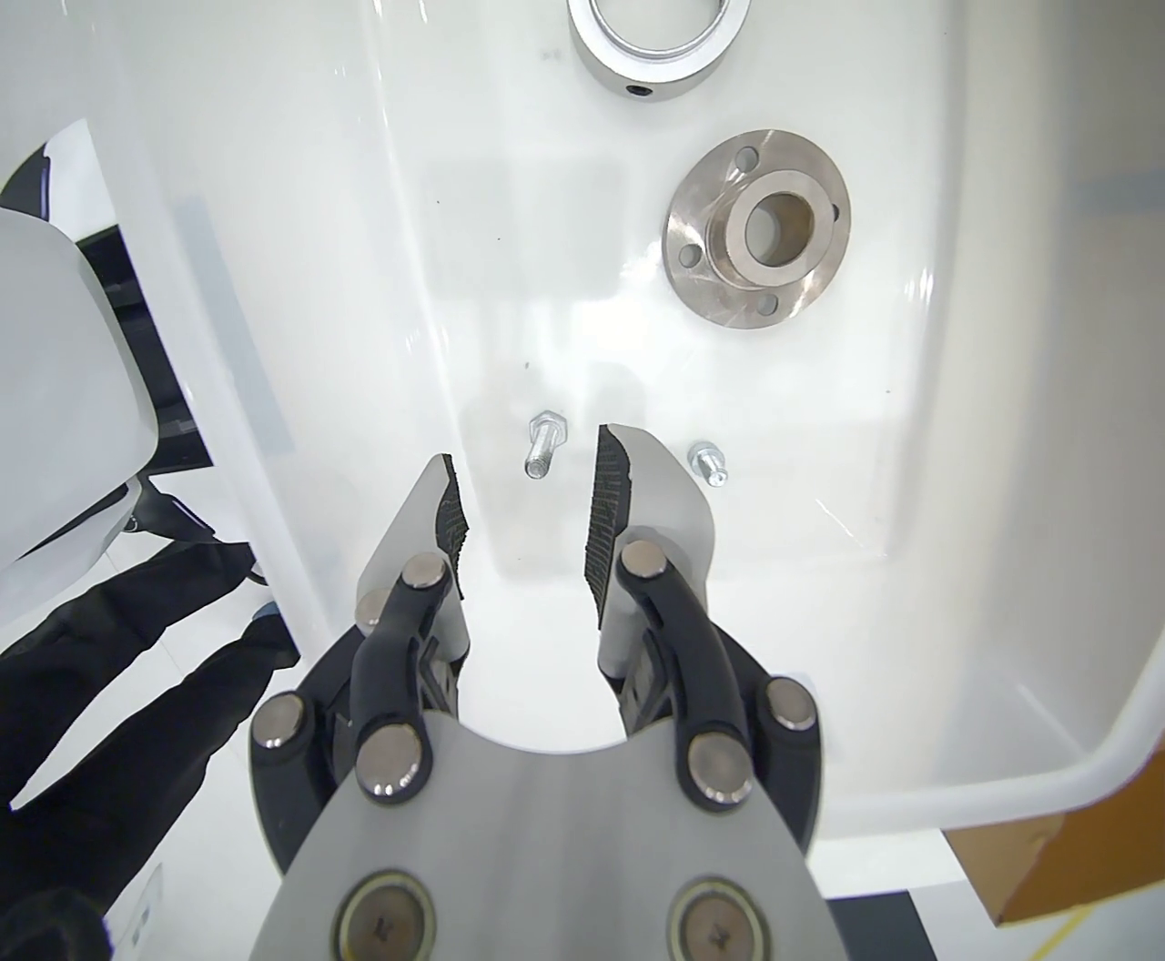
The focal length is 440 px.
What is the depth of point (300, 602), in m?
0.095
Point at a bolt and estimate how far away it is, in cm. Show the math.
Position in the image: (548, 429)
Edge pixels: (542, 477), (550, 411)
Size in the image = √((550 - 542)² + (477 - 411)²) = 66 px
Actual size ≈ 2.5 cm
Depth = focal length × actual size / size in the image = 440 × 2.5 / 66 = 16.7 cm
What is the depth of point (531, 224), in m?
0.143
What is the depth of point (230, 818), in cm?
153.5
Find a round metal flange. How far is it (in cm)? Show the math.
Position in the image: (778, 178)
Edge pixels: (694, 310), (819, 149)
Size in the image = √((819 - 694)² + (310 - 149)²) = 204 px
Actual size ≈ 5.6 cm
Depth = focal length × actual size / size in the image = 440 × 5.6 / 204 = 12.1 cm
